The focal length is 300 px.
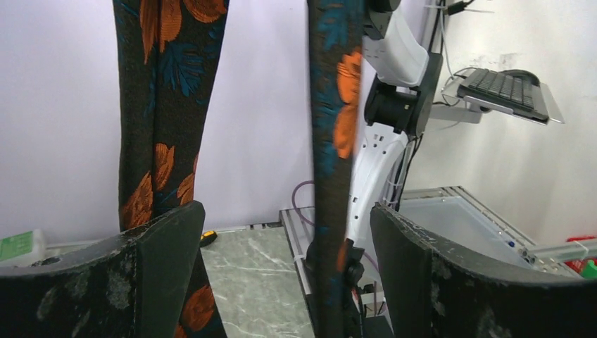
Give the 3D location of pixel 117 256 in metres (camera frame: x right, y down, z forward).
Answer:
(-0.048, 0.023, 0.080)

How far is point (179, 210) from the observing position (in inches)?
4.92

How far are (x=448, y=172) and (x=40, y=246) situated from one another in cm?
112.2

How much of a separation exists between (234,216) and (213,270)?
178 millimetres

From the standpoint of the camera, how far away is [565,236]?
135.8 centimetres

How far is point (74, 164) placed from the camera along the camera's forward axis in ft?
2.025

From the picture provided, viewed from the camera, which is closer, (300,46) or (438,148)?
(300,46)

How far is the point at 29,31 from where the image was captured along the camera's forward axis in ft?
1.642

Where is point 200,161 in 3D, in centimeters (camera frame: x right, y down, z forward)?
(-21.4, -2.1, 67.2)

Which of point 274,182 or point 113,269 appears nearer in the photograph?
point 113,269

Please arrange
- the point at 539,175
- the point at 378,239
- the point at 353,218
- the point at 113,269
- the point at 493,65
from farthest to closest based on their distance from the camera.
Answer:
the point at 539,175 → the point at 493,65 → the point at 353,218 → the point at 378,239 → the point at 113,269

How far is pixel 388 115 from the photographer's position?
1.551 ft

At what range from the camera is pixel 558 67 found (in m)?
0.963

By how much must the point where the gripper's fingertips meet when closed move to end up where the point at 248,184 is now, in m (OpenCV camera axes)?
(-0.110, 0.016, 0.576)

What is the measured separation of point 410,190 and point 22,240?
95.0 centimetres

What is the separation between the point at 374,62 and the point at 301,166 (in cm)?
38.0

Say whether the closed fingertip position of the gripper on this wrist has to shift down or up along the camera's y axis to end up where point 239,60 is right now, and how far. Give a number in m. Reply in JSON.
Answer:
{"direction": "up", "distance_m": 0.231}

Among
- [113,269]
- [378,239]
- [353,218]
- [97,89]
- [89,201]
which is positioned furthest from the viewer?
[89,201]

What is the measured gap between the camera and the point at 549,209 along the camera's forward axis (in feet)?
4.102

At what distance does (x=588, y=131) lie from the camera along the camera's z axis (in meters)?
1.098

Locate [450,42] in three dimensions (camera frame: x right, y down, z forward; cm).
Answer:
(42.9, -36.1, 84.8)

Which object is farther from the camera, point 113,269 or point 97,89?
point 97,89

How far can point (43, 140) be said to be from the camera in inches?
22.98

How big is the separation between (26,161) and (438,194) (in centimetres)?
101.3

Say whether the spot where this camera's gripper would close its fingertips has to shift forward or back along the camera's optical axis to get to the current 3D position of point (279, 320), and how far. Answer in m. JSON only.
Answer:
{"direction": "forward", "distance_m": 0.364}

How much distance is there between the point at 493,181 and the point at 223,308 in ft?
3.445

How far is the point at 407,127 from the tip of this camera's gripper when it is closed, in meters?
0.376
